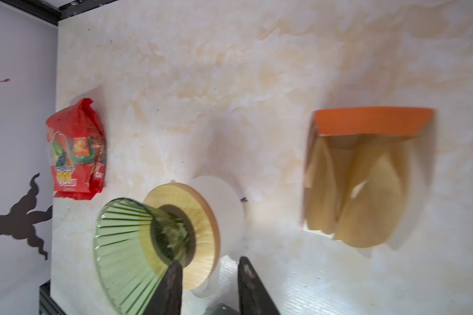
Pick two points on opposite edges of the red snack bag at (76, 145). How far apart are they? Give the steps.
True size ≈ 17.4 cm
Edge pixels: (71, 106), (83, 199)
Apparent size = √((83 − 71)² + (199 − 106)²) = 94 px
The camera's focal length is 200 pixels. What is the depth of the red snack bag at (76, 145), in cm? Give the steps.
Depth = focal length × true size ÷ apparent size = 200 × 17.4 ÷ 94 = 37.0 cm
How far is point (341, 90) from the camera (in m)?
0.21
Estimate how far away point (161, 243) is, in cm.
21.2
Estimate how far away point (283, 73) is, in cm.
23.7
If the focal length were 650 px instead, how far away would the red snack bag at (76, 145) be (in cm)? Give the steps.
Depth = focal length × true size ÷ apparent size = 650 × 17.4 ÷ 94 = 120.3 cm
